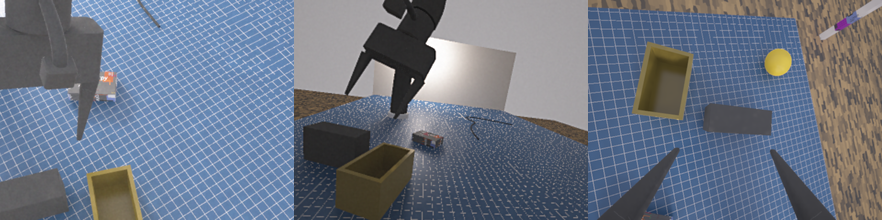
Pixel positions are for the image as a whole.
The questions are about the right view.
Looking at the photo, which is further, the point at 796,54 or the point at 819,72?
the point at 819,72

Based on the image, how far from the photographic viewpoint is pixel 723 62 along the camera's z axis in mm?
295

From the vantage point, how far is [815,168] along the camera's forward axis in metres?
0.353

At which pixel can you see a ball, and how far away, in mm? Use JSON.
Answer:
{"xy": [778, 62], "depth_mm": 280}

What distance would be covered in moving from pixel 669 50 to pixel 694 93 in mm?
86

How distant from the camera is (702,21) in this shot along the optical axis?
28.7 centimetres

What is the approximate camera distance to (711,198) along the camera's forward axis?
0.872 ft

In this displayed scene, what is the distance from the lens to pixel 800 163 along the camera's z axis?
340 millimetres

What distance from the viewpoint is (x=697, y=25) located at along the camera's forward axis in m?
0.283

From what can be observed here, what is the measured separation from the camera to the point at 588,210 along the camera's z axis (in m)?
0.208

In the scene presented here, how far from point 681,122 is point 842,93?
59.47 inches

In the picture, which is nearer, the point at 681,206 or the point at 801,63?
the point at 681,206

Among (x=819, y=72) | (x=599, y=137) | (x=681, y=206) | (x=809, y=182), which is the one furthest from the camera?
(x=819, y=72)

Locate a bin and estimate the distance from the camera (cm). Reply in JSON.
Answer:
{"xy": [663, 82], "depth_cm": 25.1}

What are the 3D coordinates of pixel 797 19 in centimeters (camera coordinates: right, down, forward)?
(51.8, -76.5, 118.4)

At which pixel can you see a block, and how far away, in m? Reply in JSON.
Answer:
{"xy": [737, 120], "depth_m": 0.224}

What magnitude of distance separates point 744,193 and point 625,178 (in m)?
0.213

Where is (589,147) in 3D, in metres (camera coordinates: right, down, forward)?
(-0.221, 0.057, 0.213)

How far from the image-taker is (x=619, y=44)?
0.775 ft

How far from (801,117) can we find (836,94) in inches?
46.92
